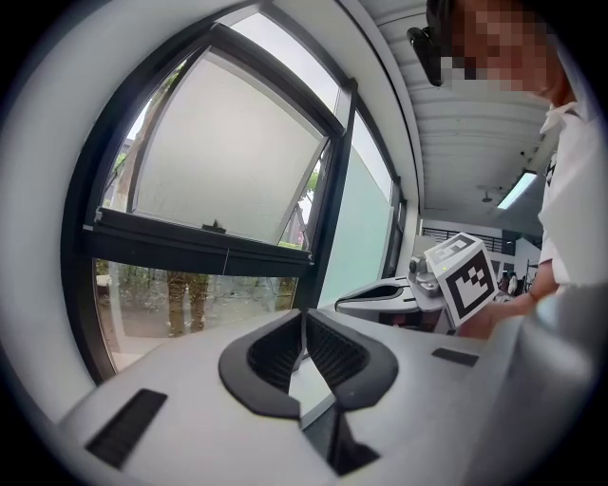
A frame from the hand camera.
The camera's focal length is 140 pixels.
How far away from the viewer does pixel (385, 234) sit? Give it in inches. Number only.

76.9

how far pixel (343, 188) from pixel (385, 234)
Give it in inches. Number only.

61.1

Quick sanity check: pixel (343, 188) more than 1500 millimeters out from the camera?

No.

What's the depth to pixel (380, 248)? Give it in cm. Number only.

188.1

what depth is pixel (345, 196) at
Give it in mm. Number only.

1033

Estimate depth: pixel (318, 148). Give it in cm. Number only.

80.7

